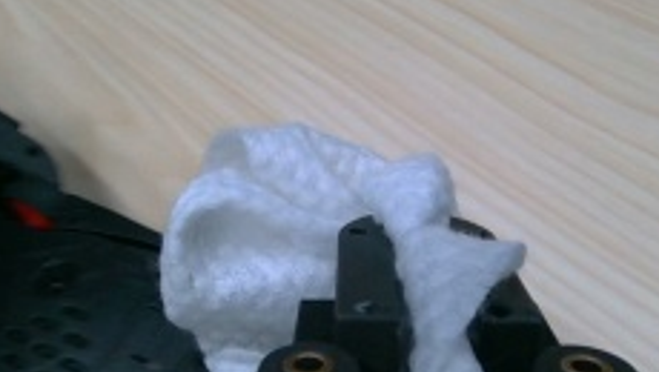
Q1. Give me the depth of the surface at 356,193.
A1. Approximately 9.7cm.

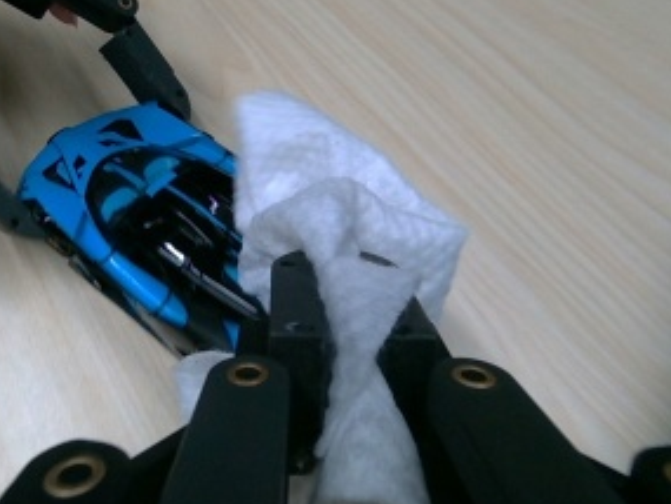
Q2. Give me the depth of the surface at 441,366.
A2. Approximately 7.4cm.

